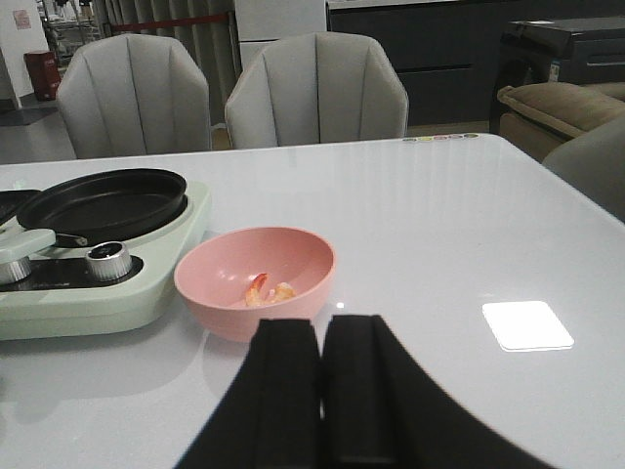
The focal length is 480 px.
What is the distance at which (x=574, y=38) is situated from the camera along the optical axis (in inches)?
61.97

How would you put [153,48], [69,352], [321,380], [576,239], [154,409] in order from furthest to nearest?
[153,48]
[576,239]
[69,352]
[154,409]
[321,380]

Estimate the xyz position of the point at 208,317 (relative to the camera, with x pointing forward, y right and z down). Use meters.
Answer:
(0.351, -0.074, 0.068)

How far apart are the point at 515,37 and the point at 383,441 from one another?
7.339ft

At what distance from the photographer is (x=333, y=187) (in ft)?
2.29

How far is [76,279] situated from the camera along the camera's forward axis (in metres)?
0.39

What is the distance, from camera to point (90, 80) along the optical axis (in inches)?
63.91

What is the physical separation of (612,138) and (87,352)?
0.68 meters

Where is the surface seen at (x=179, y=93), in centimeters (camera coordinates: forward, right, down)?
(167.1, -45.3, -44.9)

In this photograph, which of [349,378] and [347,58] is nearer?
[349,378]

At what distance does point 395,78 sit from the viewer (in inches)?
47.80

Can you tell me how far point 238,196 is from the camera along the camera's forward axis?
68.7 cm

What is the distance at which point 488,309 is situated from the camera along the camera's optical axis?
0.42 m

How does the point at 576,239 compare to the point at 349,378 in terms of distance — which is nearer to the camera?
the point at 349,378

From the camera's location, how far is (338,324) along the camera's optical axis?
0.11 m

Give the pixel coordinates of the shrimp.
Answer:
(281, 292)

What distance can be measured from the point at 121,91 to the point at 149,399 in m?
1.55

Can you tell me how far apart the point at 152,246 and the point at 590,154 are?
1.931 ft
